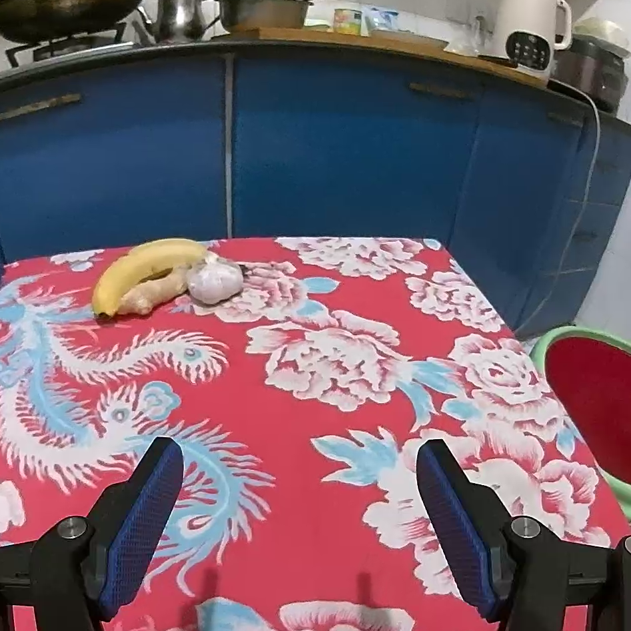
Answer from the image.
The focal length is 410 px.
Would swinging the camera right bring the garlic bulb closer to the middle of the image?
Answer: no
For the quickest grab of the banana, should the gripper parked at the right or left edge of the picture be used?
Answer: left
